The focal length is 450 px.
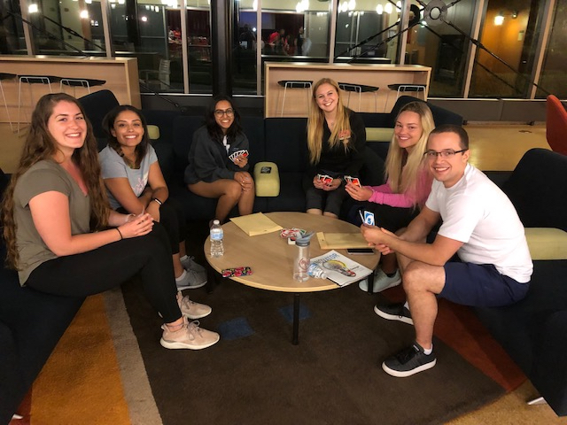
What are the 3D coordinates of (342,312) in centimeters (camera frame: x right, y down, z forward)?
(35, 59, 266)

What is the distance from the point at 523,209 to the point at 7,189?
9.36 ft

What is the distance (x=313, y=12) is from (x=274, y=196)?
20.1 feet

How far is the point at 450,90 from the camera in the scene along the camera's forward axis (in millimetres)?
8602

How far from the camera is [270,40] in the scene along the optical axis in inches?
325

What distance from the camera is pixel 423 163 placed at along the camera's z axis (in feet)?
8.62

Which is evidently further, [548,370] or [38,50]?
[38,50]

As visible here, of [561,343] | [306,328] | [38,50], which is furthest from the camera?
[38,50]

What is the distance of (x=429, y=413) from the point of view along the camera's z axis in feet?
6.39

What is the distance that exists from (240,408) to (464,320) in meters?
1.40

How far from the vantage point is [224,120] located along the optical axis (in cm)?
329

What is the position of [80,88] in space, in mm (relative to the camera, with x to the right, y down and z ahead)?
(-3074, -1868, 6848)

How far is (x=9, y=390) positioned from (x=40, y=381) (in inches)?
18.0

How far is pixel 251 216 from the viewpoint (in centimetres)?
297

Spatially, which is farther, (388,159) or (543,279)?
(388,159)

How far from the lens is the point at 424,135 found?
8.95ft

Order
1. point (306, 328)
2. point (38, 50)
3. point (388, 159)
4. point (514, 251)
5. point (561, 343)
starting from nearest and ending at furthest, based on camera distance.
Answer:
point (561, 343), point (514, 251), point (306, 328), point (388, 159), point (38, 50)

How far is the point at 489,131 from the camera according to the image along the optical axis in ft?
25.1

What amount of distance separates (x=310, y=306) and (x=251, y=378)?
70 centimetres

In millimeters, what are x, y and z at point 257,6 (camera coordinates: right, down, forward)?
(-459, -3618, 7957)

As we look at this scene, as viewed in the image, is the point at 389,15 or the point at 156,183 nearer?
the point at 156,183

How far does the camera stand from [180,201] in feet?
10.9

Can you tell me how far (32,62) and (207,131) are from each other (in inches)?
191
